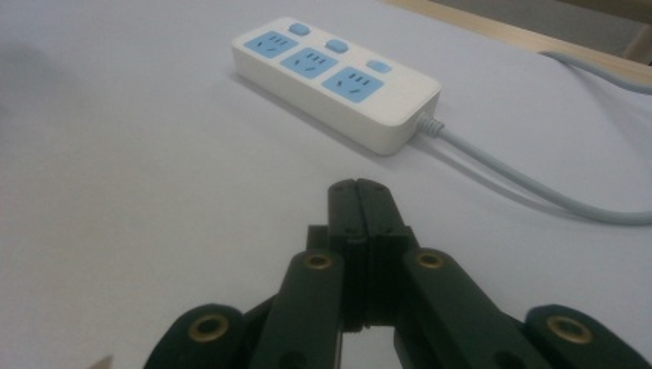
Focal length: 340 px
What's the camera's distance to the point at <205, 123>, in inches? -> 10.0 in
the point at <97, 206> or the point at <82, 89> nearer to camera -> The point at <97, 206>
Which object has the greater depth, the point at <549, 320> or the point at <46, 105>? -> The point at <46, 105>
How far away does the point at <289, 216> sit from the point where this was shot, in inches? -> 8.0 in
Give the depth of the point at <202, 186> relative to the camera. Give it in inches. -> 8.5 in
